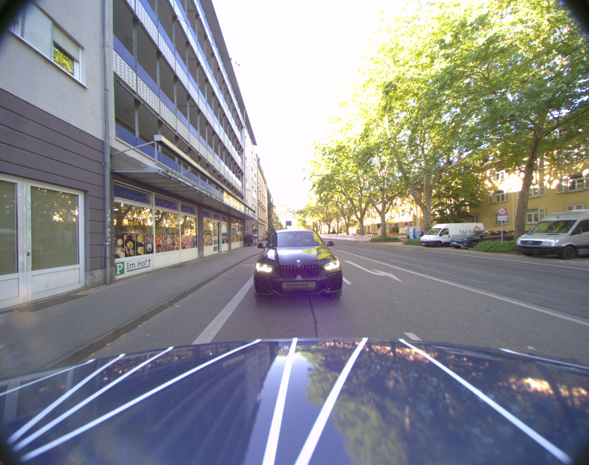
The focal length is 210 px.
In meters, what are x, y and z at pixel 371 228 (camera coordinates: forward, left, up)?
(67.06, -24.69, 2.03)

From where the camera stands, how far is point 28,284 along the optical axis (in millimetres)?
4072

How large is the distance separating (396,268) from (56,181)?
1110cm

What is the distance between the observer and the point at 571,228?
35.7ft

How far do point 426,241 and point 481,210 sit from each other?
656 inches

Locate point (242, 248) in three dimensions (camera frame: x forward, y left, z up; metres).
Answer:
(22.12, 5.73, -1.43)

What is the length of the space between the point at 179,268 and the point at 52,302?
496 cm

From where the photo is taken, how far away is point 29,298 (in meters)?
4.09

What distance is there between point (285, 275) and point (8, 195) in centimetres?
537

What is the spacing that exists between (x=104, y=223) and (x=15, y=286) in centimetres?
208

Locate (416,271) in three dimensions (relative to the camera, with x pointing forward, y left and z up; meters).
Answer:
(8.34, -4.89, -1.49)

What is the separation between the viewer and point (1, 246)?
3.72 m

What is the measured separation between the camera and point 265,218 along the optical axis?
4936 cm

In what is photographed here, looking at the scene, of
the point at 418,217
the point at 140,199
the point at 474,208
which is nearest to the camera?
the point at 140,199

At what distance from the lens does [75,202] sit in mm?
5007

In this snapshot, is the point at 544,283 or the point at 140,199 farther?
the point at 140,199

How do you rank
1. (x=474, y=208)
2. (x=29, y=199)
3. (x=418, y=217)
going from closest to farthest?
(x=29, y=199)
(x=474, y=208)
(x=418, y=217)

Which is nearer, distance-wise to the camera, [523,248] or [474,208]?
[523,248]

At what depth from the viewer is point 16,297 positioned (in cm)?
390

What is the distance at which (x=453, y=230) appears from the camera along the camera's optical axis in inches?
792

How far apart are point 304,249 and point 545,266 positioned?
11171mm

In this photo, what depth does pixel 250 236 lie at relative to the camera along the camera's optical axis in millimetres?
24272

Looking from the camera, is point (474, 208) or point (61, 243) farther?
point (474, 208)
